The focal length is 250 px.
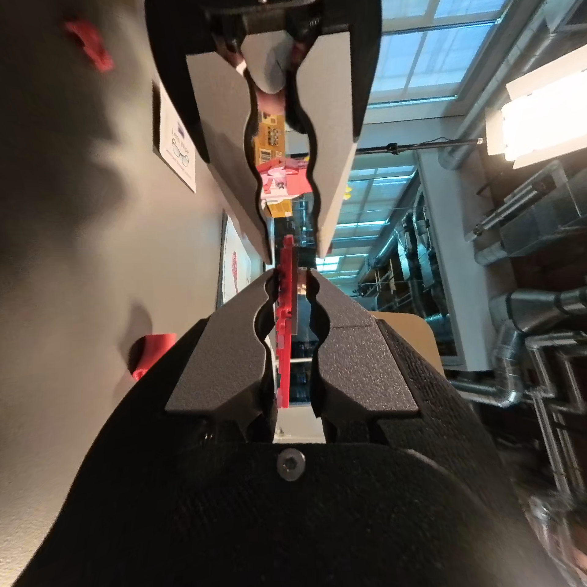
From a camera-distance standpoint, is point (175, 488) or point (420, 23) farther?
point (420, 23)

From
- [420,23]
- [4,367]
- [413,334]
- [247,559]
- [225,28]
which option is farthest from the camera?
[420,23]

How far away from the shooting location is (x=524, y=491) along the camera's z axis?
2.54 metres

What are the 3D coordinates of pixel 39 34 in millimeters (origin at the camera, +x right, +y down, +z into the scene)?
(-92, -94, 90)

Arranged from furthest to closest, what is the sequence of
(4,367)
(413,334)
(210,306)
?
(413,334)
(210,306)
(4,367)

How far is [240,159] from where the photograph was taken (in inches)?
4.78

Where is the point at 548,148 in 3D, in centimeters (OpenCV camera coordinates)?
(82.7, -47.0, 80.0)

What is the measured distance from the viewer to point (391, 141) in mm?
3258

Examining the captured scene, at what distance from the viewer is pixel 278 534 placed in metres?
0.04

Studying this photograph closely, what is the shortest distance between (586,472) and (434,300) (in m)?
2.23

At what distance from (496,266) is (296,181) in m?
3.48

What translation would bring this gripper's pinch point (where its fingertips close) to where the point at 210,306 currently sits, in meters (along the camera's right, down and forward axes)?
(-0.078, 0.026, 0.080)

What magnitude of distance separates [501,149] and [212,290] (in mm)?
1166

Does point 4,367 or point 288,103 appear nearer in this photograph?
point 4,367

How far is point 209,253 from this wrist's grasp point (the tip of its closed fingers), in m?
0.12

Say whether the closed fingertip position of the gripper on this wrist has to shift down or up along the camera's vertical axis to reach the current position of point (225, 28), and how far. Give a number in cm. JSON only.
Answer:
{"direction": "up", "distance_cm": 9.7}

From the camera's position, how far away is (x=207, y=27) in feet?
0.33

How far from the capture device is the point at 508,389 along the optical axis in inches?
93.26

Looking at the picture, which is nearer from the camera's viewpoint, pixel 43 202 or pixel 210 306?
pixel 43 202

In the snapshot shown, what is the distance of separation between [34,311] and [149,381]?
0.05 metres

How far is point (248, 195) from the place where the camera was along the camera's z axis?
0.13m

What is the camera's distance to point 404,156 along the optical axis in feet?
11.50

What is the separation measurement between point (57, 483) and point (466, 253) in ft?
11.88

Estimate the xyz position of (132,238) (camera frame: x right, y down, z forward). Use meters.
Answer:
(-0.086, -0.029, 0.132)

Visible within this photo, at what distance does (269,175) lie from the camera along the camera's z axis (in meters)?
0.32

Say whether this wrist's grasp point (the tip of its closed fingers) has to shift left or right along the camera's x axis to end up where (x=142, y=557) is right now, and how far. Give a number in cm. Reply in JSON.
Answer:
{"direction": "left", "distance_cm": 2.4}
